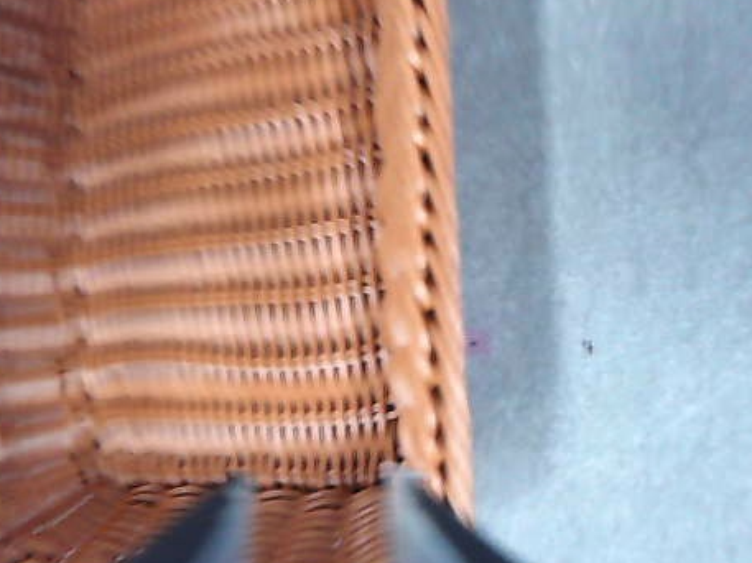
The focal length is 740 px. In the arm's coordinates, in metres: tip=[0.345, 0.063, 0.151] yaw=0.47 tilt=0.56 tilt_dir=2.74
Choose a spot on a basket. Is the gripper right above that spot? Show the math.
Basket: pixel (171, 232)
Going straight down, the gripper lands at: (417, 456)
Offset right in the picture: about -0.110 m
Offset up in the picture: about 0.075 m
Picture right, in the arm's axes = (cos(yaw), sin(yaw)) = (cos(0.47), sin(0.47)) = (0.892, 0.453)
Picture up, in the arm's axes = (-sin(yaw), cos(yaw)) = (-0.453, 0.892)
Move = offset right * picture right + offset up * picture up = -0.110 * (0.892, 0.453) + 0.075 * (-0.453, 0.892) = (-0.132, 0.017) m
Target = tip + move = (0.345, 0.063) + (-0.132, 0.017) = (0.213, 0.080) m
Length of the move = sqrt((-0.132)^2 + 0.017^2) = 0.133 m
Lined up (within 0.02 m)? 0.133 >= 0.02, so no
